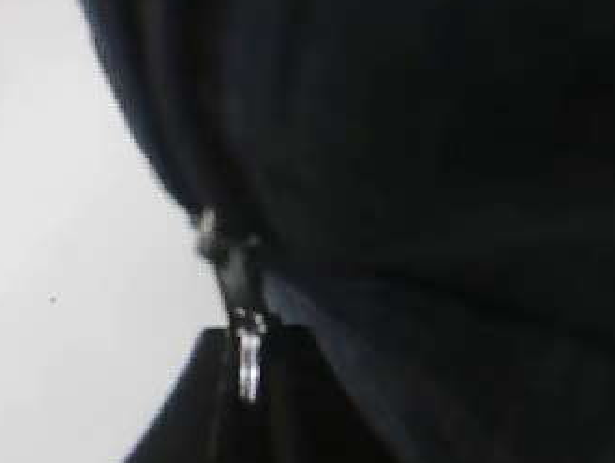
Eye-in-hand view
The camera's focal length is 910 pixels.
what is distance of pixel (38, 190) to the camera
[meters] 0.195 m
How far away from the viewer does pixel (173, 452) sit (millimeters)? 88 mm
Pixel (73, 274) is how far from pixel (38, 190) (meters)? 0.024 m
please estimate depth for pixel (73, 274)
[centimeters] 18.3 cm
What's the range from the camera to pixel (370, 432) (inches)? 3.7 in
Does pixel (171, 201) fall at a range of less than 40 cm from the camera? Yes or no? Yes
